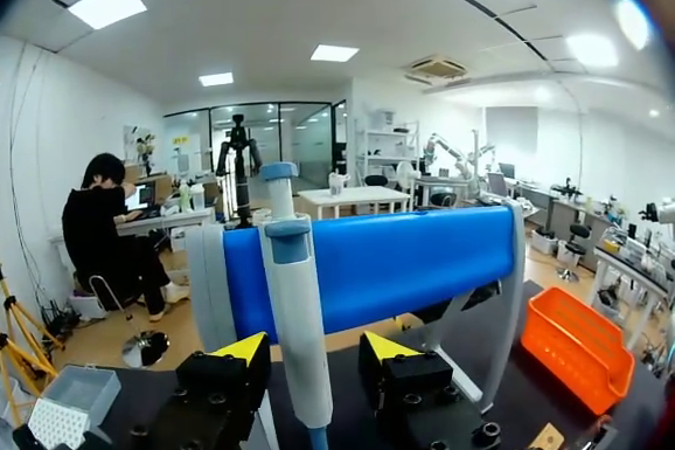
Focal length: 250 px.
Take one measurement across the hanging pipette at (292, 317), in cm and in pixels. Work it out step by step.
Real size ≈ 2.3 cm
Opposite edges: (274, 320), (322, 314)
Size in pixels = √((322 − 274)² + (320 − 314)²) = 48 px
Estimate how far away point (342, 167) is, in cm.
565.1
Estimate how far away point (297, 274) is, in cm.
10.5
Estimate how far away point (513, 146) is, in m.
3.802
